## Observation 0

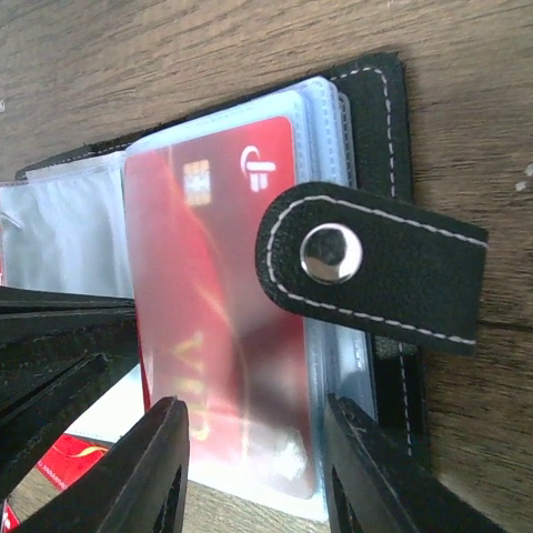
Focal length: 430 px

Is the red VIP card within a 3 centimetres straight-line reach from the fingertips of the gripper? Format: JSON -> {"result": true}
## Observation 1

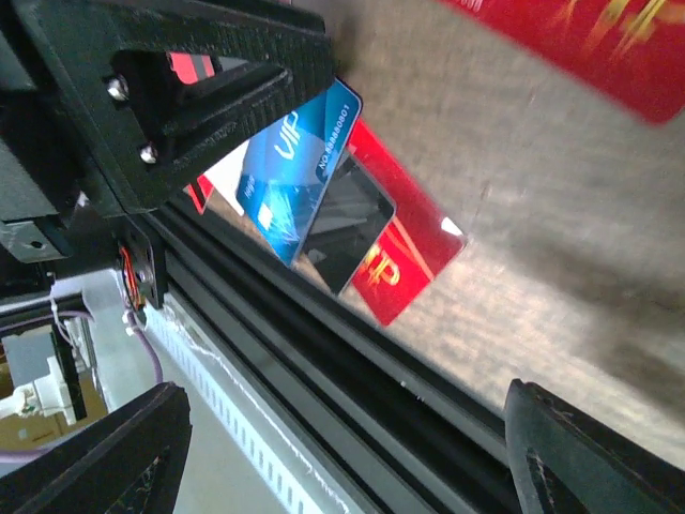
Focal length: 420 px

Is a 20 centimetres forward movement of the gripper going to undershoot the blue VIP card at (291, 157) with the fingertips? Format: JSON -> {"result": false}
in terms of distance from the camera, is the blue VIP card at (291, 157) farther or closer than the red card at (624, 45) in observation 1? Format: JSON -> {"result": "farther"}
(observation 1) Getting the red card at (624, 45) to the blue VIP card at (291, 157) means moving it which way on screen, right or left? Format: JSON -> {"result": "left"}
